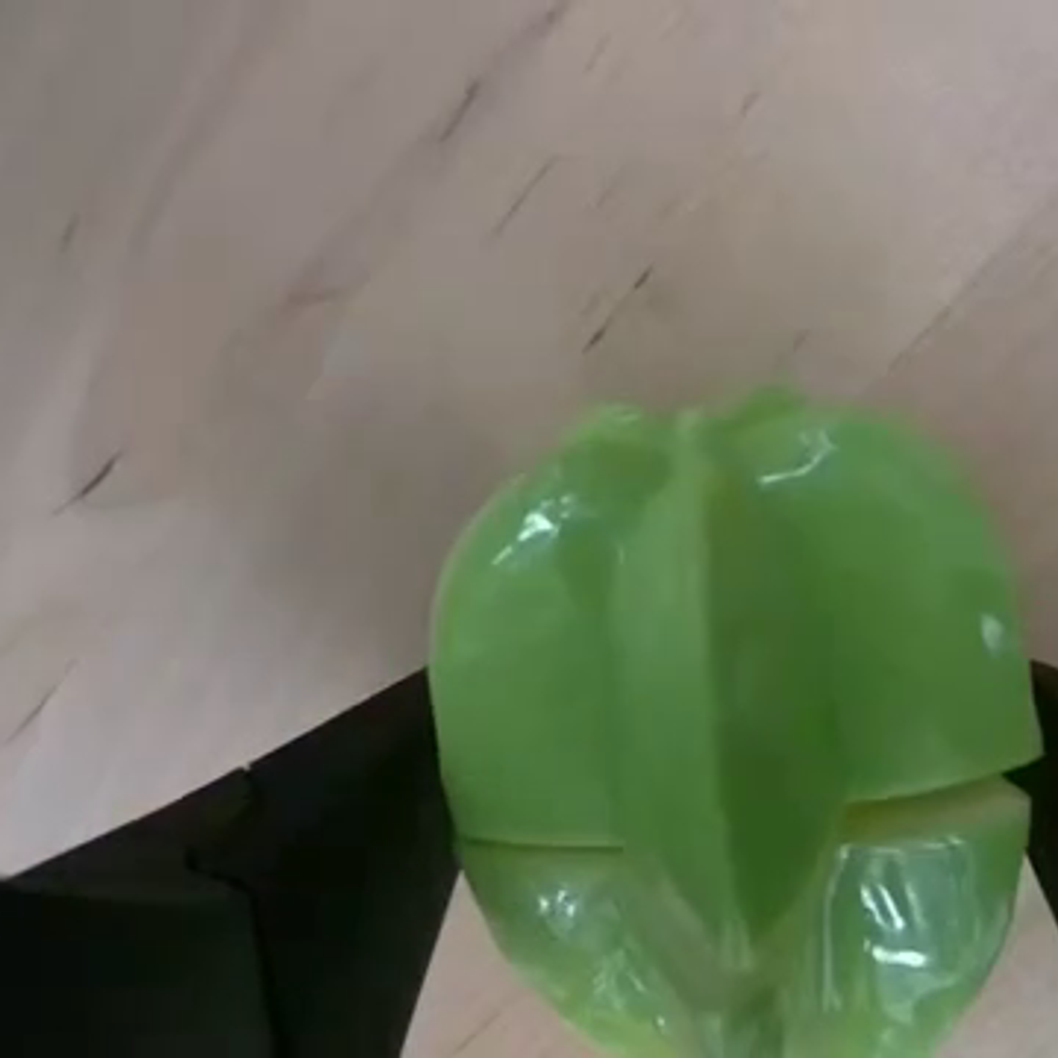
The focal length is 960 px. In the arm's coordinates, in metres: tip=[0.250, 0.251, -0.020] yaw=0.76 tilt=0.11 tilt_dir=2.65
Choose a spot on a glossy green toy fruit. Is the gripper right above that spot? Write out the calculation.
Glossy green toy fruit: pixel (727, 721)
Spot straight below the gripper: (749, 704)
Offset right in the image ≈ -0.003 m
Offset up in the image ≈ 0.014 m
Image right, in the arm's axes = (cos(yaw), sin(yaw)) = (cos(0.76), sin(0.76)) = (0.725, 0.689)
Image up, in the arm's axes = (-sin(yaw), cos(yaw)) = (-0.689, 0.725)
Move = offset right × image right + offset up × image up = -0.003 × (0.725, 0.689) + 0.014 × (-0.689, 0.725) = (-0.012, 0.008) m
Goal = tip + move = (0.250, 0.251) + (-0.012, 0.008) = (0.238, 0.259) m
Length of the move = √((-0.012)² + 0.008²) = 0.014 m
Lined up (within 0.02 m)? 0.014 < 0.02, so yes
